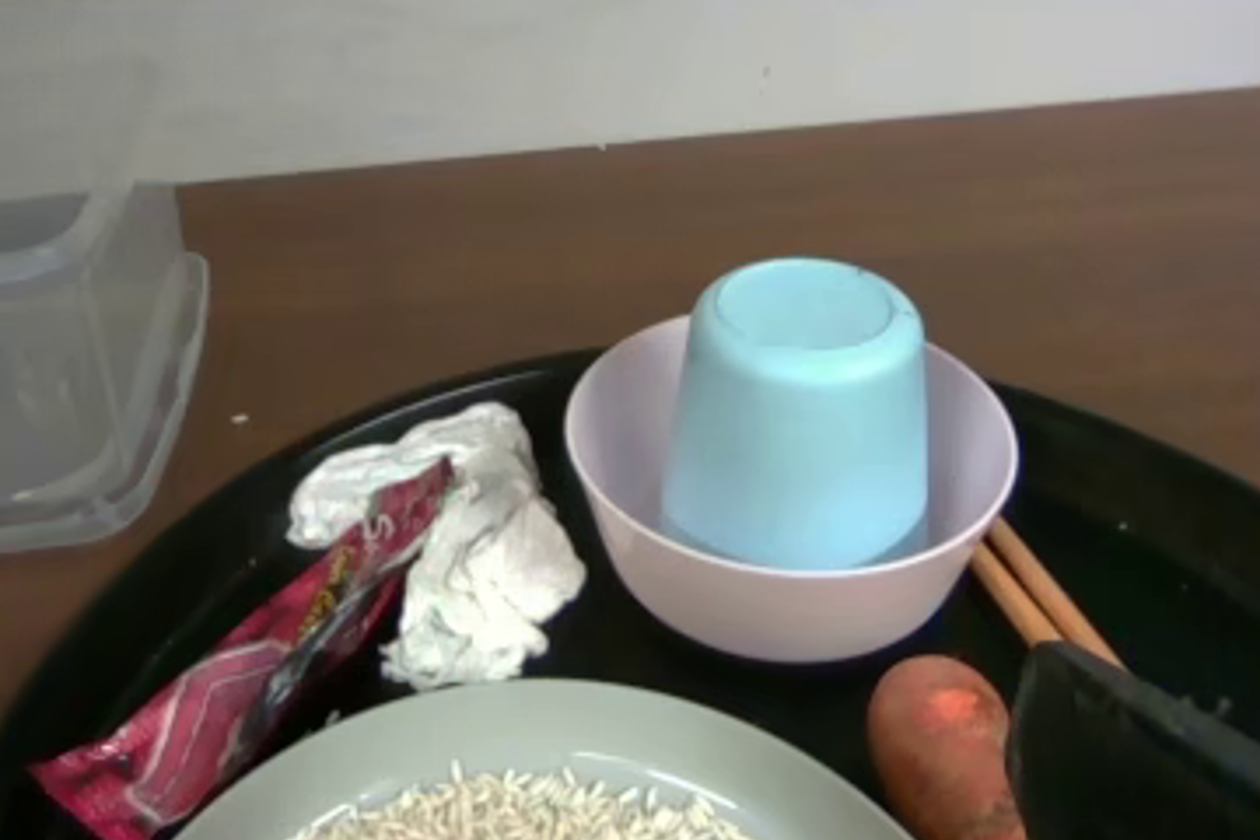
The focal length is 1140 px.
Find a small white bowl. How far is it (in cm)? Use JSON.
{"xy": [789, 617], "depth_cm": 28.2}
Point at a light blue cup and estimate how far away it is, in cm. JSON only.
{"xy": [796, 484], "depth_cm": 28.1}
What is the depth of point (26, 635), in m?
0.34
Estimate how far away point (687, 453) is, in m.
0.30
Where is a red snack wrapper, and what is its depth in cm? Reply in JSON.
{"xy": [127, 782], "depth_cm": 27.8}
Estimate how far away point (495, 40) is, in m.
0.59
